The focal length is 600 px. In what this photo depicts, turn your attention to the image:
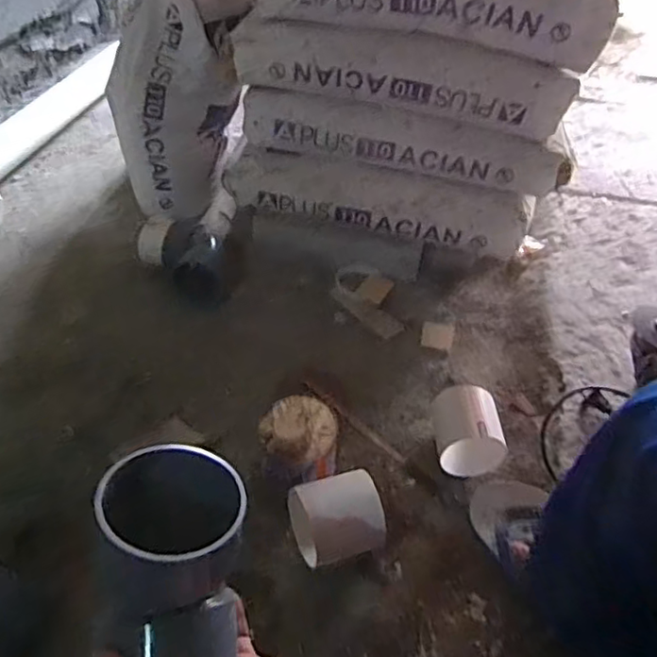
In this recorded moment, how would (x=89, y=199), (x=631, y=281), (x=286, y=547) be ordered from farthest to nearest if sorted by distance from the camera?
(x=89, y=199) → (x=631, y=281) → (x=286, y=547)

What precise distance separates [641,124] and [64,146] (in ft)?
5.561

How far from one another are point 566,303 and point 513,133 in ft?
1.099

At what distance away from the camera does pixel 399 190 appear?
1.084 meters

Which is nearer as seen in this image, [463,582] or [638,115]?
[463,582]

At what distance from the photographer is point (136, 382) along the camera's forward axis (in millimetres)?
947

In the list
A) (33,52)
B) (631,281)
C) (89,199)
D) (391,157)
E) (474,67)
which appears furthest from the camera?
(33,52)

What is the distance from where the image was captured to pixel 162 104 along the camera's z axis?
3.681 ft

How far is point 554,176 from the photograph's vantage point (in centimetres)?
105.3

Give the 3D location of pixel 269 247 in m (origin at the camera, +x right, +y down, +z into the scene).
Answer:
(-0.120, -0.166, 1.199)

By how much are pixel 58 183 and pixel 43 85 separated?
2.409 feet

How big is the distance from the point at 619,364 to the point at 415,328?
13.11 inches

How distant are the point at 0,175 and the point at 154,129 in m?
0.458

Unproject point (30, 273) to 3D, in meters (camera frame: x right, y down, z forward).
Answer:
(-0.571, -0.109, 1.135)

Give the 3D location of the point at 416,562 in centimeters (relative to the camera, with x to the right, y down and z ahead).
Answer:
(10.8, 28.1, 78.6)

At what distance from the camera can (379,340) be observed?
1041 mm

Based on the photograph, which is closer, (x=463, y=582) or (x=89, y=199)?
(x=463, y=582)

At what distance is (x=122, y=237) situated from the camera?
122.9 centimetres

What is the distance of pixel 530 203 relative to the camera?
1074 mm

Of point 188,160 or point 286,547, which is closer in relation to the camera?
point 286,547

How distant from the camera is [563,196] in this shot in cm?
142.0

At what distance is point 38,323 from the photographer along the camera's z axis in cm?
104.1

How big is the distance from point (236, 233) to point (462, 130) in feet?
1.598
